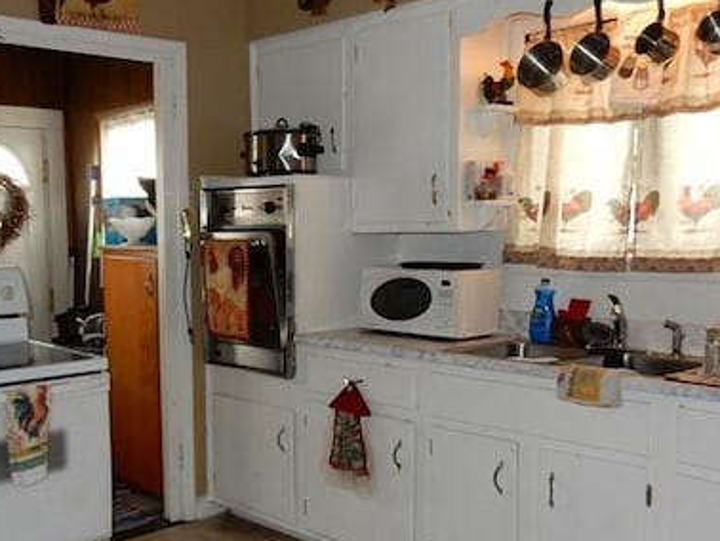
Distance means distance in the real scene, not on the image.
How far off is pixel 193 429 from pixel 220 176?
123 cm

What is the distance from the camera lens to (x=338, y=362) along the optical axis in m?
3.43

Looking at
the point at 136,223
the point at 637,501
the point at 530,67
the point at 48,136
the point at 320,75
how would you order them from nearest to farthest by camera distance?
1. the point at 637,501
2. the point at 530,67
3. the point at 320,75
4. the point at 136,223
5. the point at 48,136

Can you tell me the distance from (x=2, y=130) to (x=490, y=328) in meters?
3.52

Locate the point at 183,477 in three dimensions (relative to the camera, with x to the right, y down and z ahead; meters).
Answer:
(-0.84, 0.99, 3.95)

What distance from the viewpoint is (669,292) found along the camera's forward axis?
319 cm

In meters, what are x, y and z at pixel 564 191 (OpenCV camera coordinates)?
(0.80, -0.31, 3.46)

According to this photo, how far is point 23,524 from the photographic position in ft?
8.81

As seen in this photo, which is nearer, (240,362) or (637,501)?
(637,501)

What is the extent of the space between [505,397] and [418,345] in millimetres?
443

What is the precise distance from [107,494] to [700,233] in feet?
7.51

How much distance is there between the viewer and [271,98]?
4.08 metres

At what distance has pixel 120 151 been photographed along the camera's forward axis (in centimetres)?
504

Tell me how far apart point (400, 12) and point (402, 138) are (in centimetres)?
50

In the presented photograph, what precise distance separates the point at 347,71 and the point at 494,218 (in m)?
0.90

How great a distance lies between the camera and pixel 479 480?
118 inches

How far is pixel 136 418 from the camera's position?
431cm

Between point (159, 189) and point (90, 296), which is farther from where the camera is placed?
point (90, 296)

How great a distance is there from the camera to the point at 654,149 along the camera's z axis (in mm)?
3235

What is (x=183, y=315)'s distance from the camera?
3942mm

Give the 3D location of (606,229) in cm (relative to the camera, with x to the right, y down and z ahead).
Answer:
(93, -15, 334)

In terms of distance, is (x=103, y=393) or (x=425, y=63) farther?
(x=425, y=63)

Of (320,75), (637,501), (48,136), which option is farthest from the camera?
(48,136)
